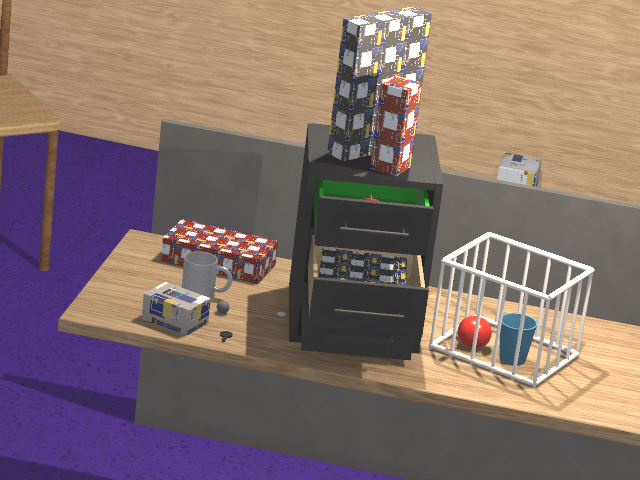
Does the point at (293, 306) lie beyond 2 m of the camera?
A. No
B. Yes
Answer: B. Yes
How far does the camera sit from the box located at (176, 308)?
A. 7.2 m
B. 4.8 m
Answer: B. 4.8 m
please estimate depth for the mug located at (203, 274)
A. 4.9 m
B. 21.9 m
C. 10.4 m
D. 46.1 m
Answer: A. 4.9 m
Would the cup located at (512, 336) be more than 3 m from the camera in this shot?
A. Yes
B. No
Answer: A. Yes
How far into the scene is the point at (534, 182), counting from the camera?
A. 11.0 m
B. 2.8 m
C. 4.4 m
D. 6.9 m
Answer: D. 6.9 m
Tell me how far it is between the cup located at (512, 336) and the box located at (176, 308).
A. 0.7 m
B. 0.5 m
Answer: A. 0.7 m
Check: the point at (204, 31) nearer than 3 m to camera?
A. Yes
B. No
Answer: B. No
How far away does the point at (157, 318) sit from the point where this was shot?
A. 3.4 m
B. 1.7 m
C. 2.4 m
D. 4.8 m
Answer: D. 4.8 m
